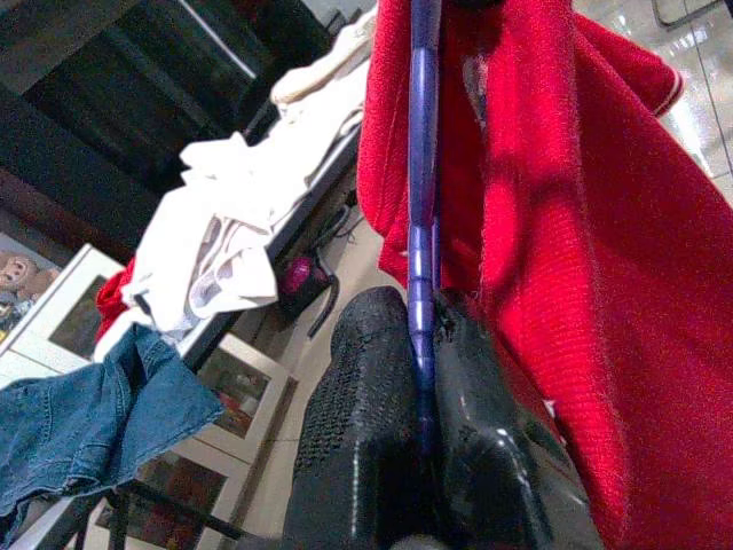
Depth of the spot at 505,130 from the viewer? Depth: 95 millimetres.
i need the depth for the spot at 504,183 The camera is 93 millimetres from the spot at 504,183.
which is nearer, the spot at 417,252 or the spot at 99,281 The spot at 417,252 is in front.
